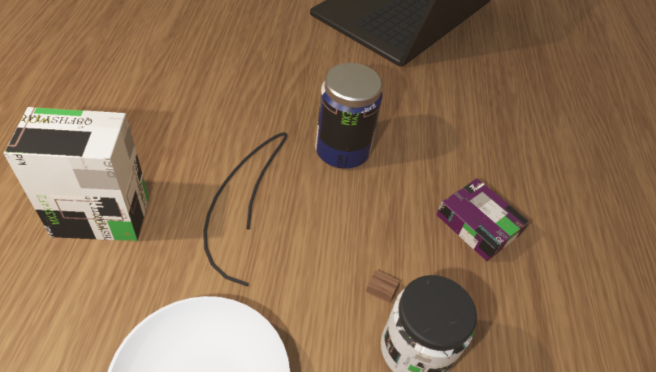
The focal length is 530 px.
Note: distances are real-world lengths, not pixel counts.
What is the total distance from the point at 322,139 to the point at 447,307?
0.30 meters

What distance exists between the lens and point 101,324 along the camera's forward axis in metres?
0.58

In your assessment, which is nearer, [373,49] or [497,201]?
[497,201]

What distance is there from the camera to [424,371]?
534 mm

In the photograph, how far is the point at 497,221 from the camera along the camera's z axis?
679 mm

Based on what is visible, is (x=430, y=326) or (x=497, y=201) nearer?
(x=430, y=326)

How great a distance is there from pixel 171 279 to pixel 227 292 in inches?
2.69

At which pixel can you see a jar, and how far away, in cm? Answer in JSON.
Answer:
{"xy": [428, 328], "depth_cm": 50.0}

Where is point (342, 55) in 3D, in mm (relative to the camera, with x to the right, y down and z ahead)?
(25, -228, 921)

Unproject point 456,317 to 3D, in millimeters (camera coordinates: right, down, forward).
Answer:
(125, 127, 510)

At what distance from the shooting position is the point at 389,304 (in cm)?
62.5

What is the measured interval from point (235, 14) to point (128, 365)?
66.6cm

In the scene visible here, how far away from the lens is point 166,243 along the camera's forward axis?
649 mm

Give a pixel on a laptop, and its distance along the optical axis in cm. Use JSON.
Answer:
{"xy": [399, 18], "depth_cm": 98.9}

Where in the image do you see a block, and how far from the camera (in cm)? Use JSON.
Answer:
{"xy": [381, 286], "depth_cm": 62.1}

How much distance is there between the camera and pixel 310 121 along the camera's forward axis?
80.9cm

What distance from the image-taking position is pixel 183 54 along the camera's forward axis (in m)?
0.88

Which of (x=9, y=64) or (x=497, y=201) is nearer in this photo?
(x=497, y=201)

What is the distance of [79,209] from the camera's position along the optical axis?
597 mm

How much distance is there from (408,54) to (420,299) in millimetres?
501
